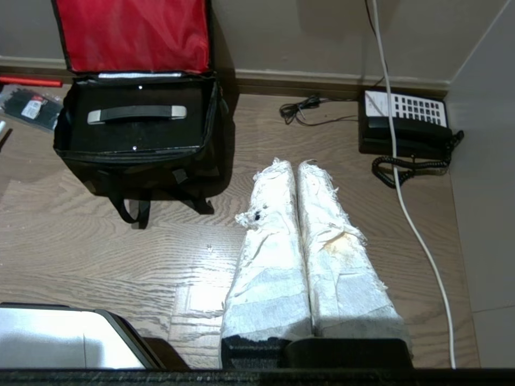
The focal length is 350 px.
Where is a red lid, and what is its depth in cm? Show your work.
Position in the image: (123, 35)
Endpoints: (61, 36), (208, 36)
Apparent size = 208 − 61 = 147 px
True size ≈ 30.7 cm
Distance = focal length × true size ÷ apparent size = 350 × 30.7 ÷ 147 = 73.1 cm
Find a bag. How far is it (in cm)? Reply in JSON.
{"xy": [140, 143], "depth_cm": 68.3}
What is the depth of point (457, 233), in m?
0.776
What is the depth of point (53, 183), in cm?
81.3
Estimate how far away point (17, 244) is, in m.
0.754
